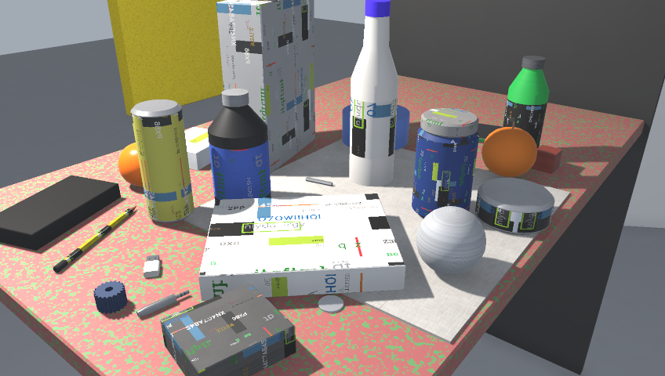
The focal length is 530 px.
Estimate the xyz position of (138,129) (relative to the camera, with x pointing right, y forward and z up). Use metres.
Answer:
(-0.206, 0.563, 0.062)

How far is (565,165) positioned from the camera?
30.55 inches

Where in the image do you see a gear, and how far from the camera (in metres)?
(110, 297), 0.466 metres

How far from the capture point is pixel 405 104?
3.430 feet

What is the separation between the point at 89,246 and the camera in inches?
22.30

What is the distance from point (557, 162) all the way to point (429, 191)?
0.267 m

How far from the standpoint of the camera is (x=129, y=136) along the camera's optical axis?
8.624ft

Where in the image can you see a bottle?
(373, 102)

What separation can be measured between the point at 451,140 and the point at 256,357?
1.007 ft

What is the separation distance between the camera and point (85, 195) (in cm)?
63.6

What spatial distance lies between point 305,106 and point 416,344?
459mm

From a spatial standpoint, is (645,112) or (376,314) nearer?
(376,314)

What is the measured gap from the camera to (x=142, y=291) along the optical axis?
0.502m

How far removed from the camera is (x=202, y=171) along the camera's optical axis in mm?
749

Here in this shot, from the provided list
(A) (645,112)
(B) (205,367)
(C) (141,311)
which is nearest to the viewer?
(B) (205,367)

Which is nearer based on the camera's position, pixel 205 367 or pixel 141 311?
pixel 205 367

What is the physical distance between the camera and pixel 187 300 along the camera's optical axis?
489 mm

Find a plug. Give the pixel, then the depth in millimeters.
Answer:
(160, 304), 474 millimeters

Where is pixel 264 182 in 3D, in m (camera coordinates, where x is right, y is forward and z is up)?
(-0.081, 0.632, 0.006)

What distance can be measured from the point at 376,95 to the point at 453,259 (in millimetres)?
248

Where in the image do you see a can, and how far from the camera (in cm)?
(514,206), 58.0 cm
